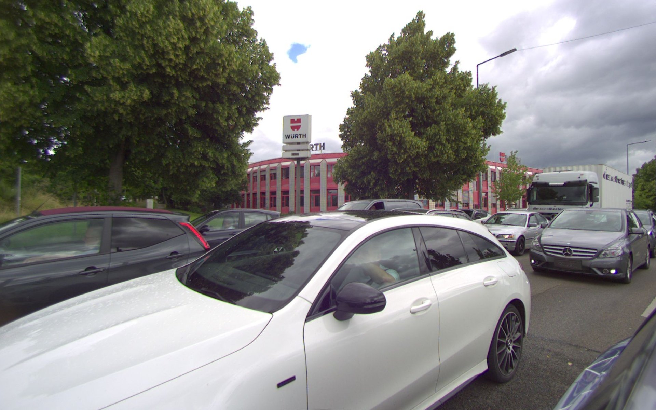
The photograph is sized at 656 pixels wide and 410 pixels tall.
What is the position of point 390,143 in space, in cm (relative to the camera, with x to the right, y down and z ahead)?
(307, -252, 1551)

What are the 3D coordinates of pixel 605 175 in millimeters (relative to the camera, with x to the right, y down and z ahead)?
(13477, -1166, 16192)

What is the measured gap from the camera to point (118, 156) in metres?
11.3

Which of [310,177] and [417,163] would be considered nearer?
[417,163]

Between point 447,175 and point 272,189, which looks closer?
point 447,175

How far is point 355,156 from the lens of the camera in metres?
18.2

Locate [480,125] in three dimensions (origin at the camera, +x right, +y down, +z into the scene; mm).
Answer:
(8388, -3880, 18153)

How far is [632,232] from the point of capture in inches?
288

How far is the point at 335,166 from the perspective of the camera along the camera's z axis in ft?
67.5

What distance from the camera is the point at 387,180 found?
1912cm

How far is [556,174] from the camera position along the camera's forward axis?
52.7 ft

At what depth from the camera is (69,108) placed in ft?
31.7

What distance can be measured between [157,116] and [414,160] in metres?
11.7

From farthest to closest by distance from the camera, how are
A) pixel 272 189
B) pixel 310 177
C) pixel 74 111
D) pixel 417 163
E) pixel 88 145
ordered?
1. pixel 272 189
2. pixel 310 177
3. pixel 417 163
4. pixel 88 145
5. pixel 74 111

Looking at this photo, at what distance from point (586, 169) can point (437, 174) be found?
6.48 meters

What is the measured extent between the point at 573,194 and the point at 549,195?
3.65ft

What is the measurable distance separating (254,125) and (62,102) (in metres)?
5.55

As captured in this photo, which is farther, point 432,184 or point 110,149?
point 432,184

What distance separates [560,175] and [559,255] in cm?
1075

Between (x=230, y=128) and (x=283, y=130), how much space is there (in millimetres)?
15948

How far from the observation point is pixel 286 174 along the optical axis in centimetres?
5051

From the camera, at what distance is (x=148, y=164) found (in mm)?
12828

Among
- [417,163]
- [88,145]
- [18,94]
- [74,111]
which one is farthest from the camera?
[417,163]
